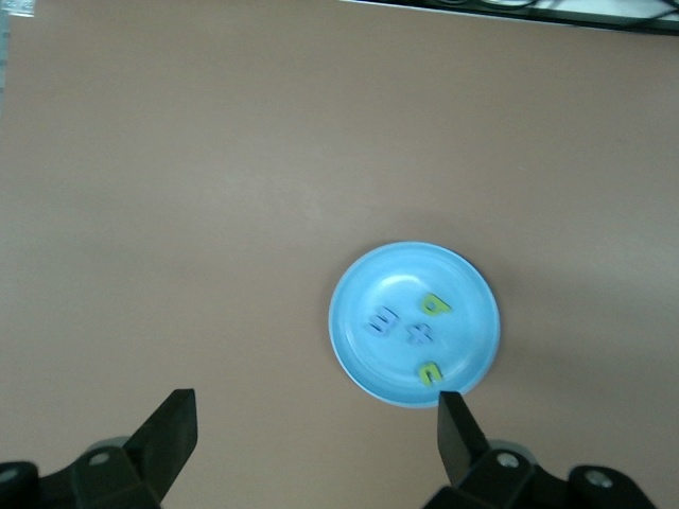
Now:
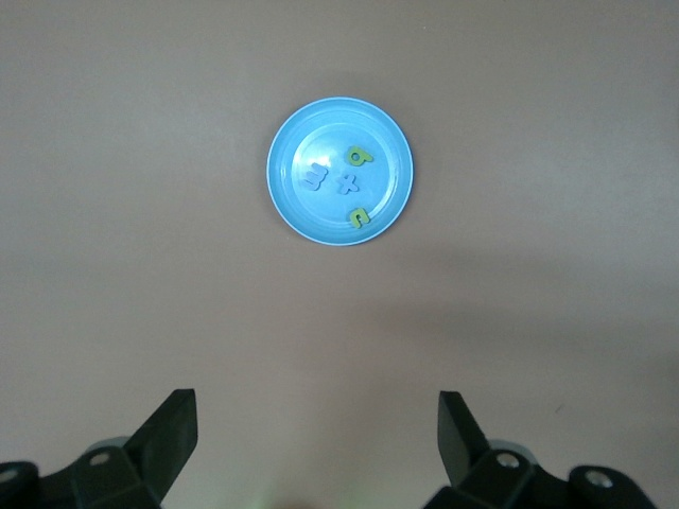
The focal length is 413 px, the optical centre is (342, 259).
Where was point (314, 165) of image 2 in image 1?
[382, 309]
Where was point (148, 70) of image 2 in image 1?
[222, 192]
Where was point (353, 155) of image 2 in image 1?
[429, 303]
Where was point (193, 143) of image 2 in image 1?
[257, 270]
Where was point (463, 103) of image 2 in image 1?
[565, 257]
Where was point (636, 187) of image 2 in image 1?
out of view
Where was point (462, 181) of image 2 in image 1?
[557, 347]
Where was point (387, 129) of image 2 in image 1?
[471, 281]
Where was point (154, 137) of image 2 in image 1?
[219, 259]
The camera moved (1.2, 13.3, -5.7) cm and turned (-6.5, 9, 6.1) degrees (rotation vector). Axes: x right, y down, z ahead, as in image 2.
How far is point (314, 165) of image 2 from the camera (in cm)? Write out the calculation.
Match in image 1: (382, 309)
Lens distortion: small
Corrected for the turn = (382, 309) rotated by (6.5, -9, -6.1) degrees = (320, 261)
Shift in y = 261 − 165 = 96 px
Pixels from centre = 261 − 259 = 2 px
Depth = (focal length × move down − pixels from centre × move ahead) / shift = (413 × 13.3 − 2 × (-5.7)) / 96 = (5492.9 − (-11.4)) / 96 = 5504.3 / 96 = 57.3 cm
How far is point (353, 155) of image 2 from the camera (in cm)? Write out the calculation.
Match in image 1: (429, 303)
Lens distortion: small
Corrected for the turn = (429, 303) rotated by (6.5, -9, -6.1) degrees = (364, 250)
Shift in y = 250 − 155 = 95 px
Pixels from centre = 250 − 259 = -9 px
Depth = (focal length × move down − pixels from centre × move ahead) / shift = (413 × 13.3 − (-9) × (-5.7)) / 95 = (5492.9 − 51.3) / 95 = 5441.6 / 95 = 57.3 cm
